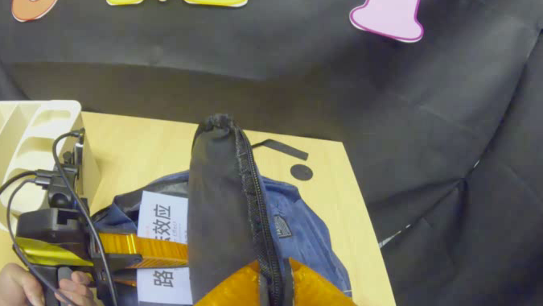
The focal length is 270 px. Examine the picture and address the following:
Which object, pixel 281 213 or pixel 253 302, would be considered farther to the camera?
pixel 281 213

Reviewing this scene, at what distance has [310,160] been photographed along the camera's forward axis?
68.8cm

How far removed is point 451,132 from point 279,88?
0.493 meters

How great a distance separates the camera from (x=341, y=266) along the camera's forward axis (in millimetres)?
402

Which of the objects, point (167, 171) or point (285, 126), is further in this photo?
point (285, 126)

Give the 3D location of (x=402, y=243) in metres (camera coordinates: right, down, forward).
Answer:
(0.528, 0.402, 0.912)

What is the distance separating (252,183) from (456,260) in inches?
34.58

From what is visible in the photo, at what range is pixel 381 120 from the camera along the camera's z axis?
65.7cm

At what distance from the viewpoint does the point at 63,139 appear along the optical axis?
1.077 ft

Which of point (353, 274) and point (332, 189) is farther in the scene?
point (332, 189)

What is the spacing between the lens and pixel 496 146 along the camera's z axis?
57.3cm

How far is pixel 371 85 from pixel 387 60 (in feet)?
0.275

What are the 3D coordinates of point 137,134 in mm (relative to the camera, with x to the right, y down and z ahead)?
(-358, -61, 649)

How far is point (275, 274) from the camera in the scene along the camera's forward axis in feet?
0.381

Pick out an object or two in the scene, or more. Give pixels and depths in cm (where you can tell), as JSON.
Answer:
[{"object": "wooden bench", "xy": [150, 150], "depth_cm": 61.4}, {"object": "pale bookshelf", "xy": [14, 146]}]

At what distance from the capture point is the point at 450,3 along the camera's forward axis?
1.334 ft

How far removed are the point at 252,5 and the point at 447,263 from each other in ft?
3.352

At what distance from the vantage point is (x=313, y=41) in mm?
526
